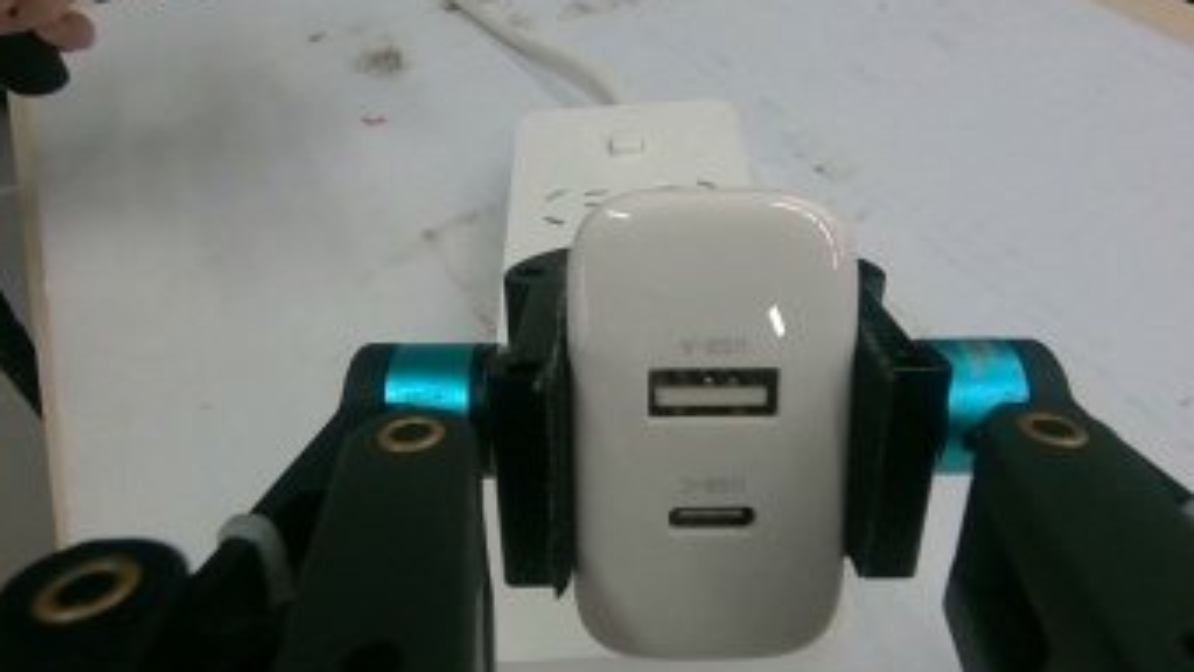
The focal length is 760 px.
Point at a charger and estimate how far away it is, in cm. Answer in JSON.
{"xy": [712, 302], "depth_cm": 9.2}
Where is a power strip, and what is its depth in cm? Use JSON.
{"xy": [593, 152], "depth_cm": 28.4}
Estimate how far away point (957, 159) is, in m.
0.317
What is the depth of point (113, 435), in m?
0.248
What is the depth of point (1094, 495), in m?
0.066
